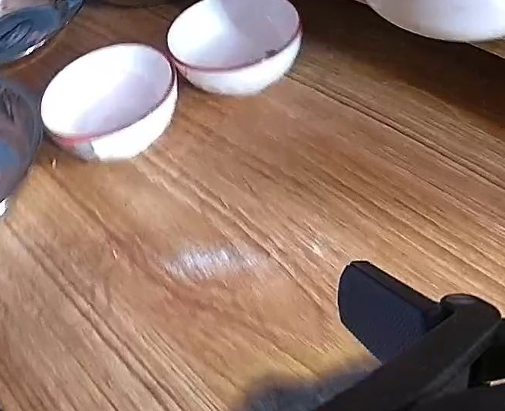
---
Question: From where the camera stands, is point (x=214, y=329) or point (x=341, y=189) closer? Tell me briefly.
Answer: Looking at point (x=214, y=329) and point (x=341, y=189), the camera sits closer to point (x=214, y=329).

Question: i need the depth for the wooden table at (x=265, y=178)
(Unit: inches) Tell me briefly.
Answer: In this image, the depth of the wooden table at (x=265, y=178) is roughly 12.3 inches.

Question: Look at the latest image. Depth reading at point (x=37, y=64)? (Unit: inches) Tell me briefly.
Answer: In camera coordinates, point (x=37, y=64) has a depth of 16.7 inches.

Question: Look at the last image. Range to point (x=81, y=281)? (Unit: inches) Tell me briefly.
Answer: From where the picture was taken, point (x=81, y=281) is about 11.4 inches away.

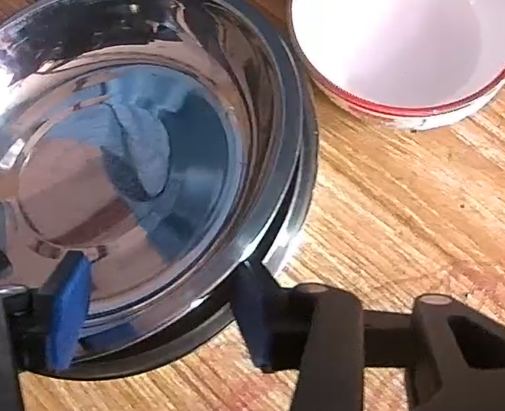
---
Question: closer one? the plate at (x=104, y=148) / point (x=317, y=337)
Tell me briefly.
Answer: Of the plate at (x=104, y=148) and point (x=317, y=337), nearest the camera position is point (x=317, y=337).

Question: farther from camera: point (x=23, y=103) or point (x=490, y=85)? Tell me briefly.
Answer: Comparing how far point (x=23, y=103) and point (x=490, y=85) are from the camera, the farther is point (x=23, y=103).

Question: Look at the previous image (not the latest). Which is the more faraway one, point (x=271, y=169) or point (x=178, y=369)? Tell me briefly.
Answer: Between point (x=271, y=169) and point (x=178, y=369), the object deeper in the scene is point (x=271, y=169).

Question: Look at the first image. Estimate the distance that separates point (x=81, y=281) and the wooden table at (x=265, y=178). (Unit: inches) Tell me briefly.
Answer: Taking depth into account, point (x=81, y=281) and the wooden table at (x=265, y=178) are 4.5 inches apart.

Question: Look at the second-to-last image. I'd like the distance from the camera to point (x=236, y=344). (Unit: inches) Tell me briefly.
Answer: Point (x=236, y=344) sits 10.0 inches from the camera.

